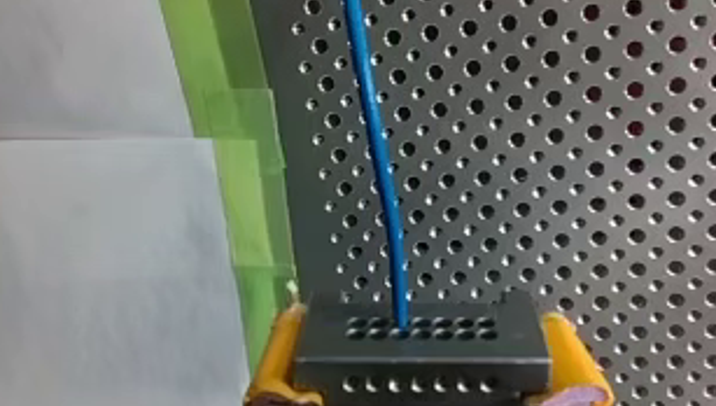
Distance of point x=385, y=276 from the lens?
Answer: 42.0 cm
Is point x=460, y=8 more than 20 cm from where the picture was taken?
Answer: yes
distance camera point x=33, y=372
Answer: 53.7 cm
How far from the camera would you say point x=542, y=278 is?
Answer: 39.7 cm
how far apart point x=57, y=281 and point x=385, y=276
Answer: 23.1 cm
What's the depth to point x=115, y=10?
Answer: 40.4 cm
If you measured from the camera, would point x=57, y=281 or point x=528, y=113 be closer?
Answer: point x=528, y=113
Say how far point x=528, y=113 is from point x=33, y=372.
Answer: 40.9 cm
